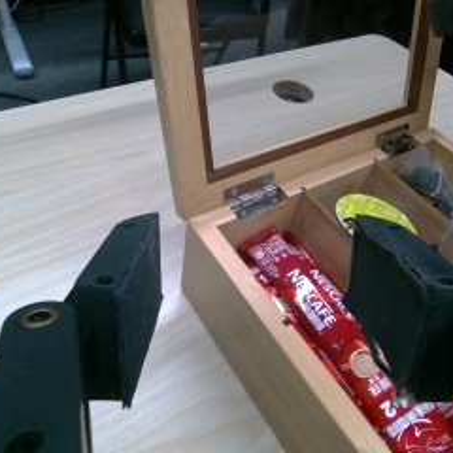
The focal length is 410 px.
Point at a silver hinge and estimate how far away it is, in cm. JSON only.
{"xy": [257, 193], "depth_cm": 25.5}
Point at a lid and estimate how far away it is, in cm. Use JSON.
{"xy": [276, 112], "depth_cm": 25.2}
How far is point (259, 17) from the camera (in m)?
0.22
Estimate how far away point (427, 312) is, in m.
0.07
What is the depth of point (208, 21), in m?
0.21
